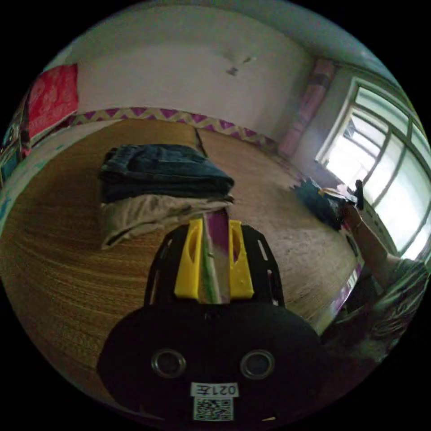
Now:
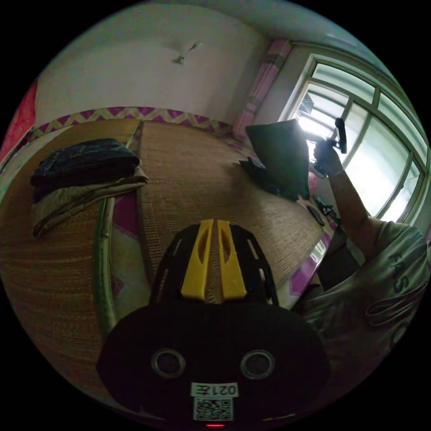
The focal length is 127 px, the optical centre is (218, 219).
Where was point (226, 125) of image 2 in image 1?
[273, 142]
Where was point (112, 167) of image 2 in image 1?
[210, 184]
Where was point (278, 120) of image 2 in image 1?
[324, 142]
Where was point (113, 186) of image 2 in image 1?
[208, 203]
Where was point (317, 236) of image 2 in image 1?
[353, 266]
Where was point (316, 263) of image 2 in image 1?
[349, 291]
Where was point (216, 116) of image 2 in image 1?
[265, 131]
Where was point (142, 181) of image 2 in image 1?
[230, 201]
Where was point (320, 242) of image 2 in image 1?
[354, 272]
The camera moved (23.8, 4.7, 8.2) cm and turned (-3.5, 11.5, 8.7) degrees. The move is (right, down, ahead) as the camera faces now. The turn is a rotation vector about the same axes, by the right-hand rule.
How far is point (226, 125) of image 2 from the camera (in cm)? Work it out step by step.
Same point in image 1: (273, 142)
Lens distortion: too large to triangulate
Estimated depth ~ 208.2 cm
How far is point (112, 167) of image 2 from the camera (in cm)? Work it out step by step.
Same point in image 1: (210, 184)
Lens distortion: too large to triangulate
Estimated depth ~ 33.0 cm
